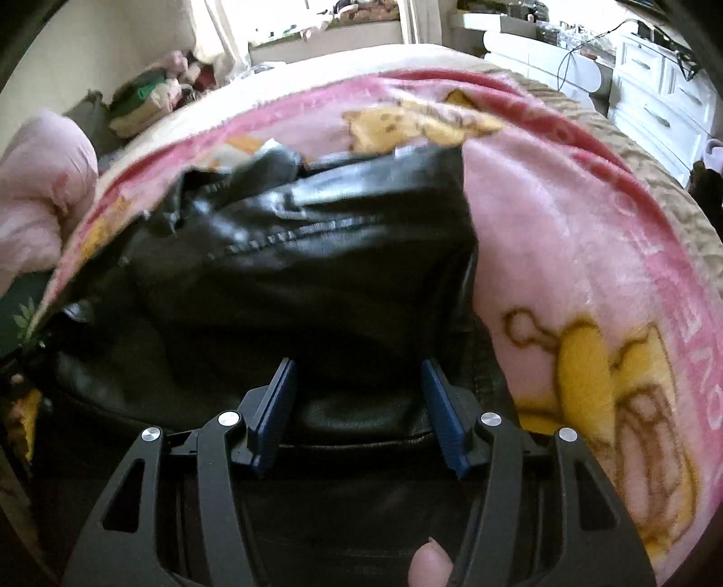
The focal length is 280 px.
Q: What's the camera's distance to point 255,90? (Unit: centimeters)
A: About 74.7 cm from the camera.
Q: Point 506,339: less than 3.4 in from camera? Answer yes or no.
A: no
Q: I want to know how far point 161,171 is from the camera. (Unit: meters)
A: Estimated at 0.418 m.
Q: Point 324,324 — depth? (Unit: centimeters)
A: Roughly 12.9 cm from the viewpoint.
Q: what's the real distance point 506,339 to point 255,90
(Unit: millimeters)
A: Roughly 1085 mm in a straight line.
